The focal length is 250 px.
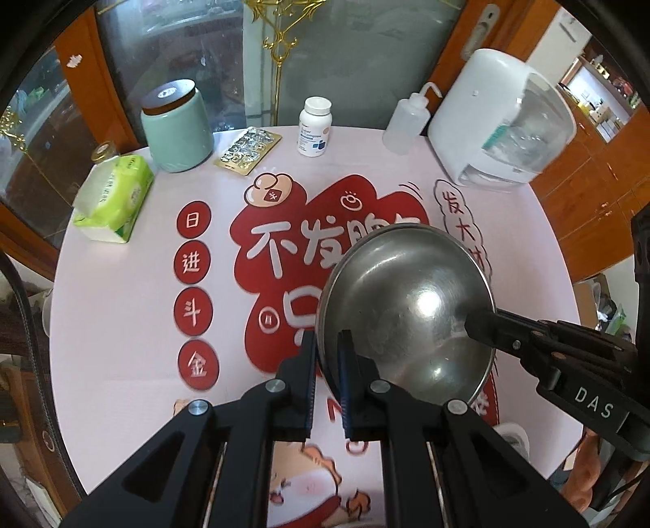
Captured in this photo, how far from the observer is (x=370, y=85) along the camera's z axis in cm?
38.7

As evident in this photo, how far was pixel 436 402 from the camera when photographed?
12.2cm

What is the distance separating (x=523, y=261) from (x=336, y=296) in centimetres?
50.6

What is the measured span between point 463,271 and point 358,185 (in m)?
0.291

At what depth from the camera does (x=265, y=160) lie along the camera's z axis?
0.379 meters

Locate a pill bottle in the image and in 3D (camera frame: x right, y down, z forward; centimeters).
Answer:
(314, 126), at (-1.4, -22.6, 33.1)

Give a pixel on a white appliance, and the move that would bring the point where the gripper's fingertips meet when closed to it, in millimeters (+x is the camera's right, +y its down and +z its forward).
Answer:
(499, 122), offset (276, -274, 130)

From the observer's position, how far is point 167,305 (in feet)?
0.915

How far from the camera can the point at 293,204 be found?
35.6cm

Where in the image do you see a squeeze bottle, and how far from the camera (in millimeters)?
(406, 124), 371 millimeters

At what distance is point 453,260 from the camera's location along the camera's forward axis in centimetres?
14.0

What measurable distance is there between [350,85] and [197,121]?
29.7 centimetres

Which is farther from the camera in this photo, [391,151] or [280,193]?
[391,151]

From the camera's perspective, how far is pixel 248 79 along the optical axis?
330mm

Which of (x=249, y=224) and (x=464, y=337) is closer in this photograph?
(x=464, y=337)

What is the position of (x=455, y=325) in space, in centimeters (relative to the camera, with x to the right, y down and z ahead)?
(8.3, 3.1, 14.0)

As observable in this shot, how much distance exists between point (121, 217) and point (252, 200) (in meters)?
0.204

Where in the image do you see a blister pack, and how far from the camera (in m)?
[248, 150], 0.373 m

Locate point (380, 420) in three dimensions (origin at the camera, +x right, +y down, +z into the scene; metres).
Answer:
(0.018, 0.046, 0.068)

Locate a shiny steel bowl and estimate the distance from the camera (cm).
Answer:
(406, 308), 14.7 cm

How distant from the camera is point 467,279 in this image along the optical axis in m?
0.137

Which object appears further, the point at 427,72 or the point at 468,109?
the point at 427,72

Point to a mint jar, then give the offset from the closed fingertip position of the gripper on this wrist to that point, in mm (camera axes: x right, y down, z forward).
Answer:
[176,129], offset (-213, -246, 140)
